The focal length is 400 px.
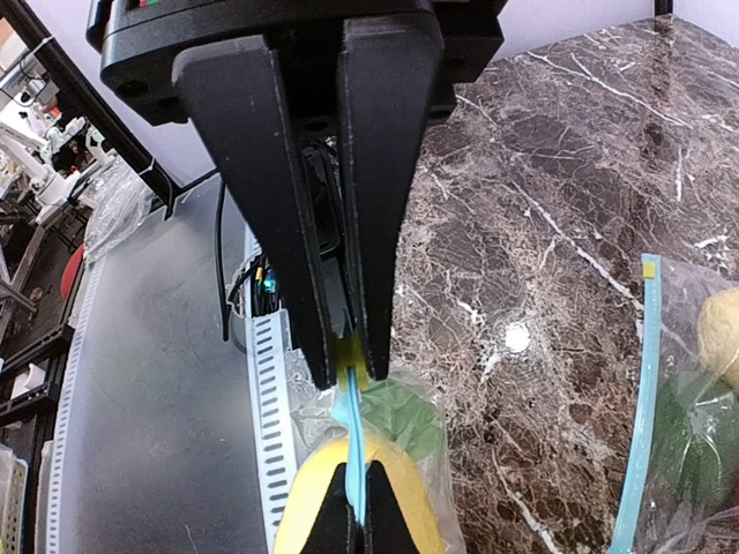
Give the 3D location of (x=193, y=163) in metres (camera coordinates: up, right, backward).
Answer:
(0.198, -0.287, -0.627)

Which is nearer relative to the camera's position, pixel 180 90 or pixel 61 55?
pixel 180 90

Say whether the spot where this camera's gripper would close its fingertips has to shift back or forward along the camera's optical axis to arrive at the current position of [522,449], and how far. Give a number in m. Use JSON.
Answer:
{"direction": "forward", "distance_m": 0.147}

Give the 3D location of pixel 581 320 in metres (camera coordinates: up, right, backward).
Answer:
(-0.033, 0.173, -0.274)

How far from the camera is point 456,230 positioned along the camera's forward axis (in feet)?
1.213

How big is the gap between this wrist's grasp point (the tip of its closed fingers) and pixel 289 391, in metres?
0.255

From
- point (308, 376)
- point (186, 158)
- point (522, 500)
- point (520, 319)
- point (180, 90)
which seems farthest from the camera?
point (186, 158)

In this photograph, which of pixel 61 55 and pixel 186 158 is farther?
pixel 186 158

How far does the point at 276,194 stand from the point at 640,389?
251 mm

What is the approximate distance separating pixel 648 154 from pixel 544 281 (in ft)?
0.670

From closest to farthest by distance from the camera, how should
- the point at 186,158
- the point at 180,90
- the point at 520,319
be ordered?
the point at 180,90 → the point at 520,319 → the point at 186,158

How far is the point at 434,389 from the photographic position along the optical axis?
29.2 cm

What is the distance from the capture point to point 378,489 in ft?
0.253

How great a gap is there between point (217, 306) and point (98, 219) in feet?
1.487

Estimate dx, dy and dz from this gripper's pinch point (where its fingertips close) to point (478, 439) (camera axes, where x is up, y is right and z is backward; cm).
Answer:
(-6.3, 8.5, -16.4)

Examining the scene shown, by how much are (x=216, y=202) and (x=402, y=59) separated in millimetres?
559

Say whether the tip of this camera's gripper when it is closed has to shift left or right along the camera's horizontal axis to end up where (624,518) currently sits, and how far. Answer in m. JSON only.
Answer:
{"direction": "right", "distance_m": 0.150}

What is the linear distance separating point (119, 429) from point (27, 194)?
363.6 centimetres

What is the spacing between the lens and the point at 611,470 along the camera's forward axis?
0.675 ft

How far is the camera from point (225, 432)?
335 millimetres

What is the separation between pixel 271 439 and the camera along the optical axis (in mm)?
316

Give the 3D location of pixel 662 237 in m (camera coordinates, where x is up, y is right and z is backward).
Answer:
(0.036, 0.268, -0.278)

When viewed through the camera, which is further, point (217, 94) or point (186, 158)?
point (186, 158)

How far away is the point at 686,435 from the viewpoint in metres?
0.153

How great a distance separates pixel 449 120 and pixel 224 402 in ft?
1.387

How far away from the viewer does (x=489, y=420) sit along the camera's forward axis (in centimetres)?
26.2

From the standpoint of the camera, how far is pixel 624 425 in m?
0.218
